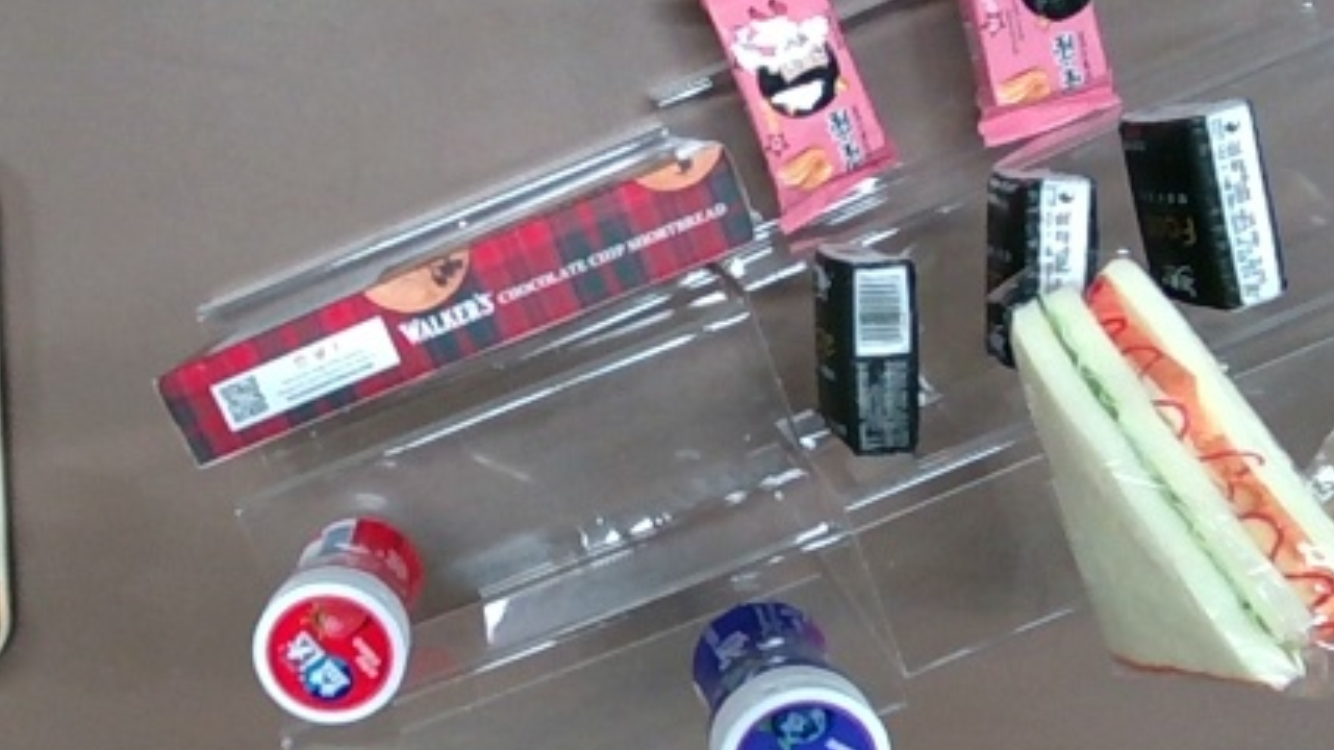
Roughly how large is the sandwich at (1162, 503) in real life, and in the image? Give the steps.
Actual size ≈ 14.8 cm
Edges: (1018, 310), (1296, 683)
Size in the image = √((1296 - 1018)² + (683 - 310)²) = 465 px
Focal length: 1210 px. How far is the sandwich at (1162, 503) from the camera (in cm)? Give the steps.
Distance = focal length × actual size / size in the image = 1210 × 14.8 / 465 = 38.5 cm
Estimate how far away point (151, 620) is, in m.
0.605
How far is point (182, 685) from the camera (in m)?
0.612
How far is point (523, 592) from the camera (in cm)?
60.2
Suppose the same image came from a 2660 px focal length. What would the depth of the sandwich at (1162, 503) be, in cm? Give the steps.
Distance = focal length × actual size / size in the image = 2660 × 14.8 / 465 = 84.7 cm
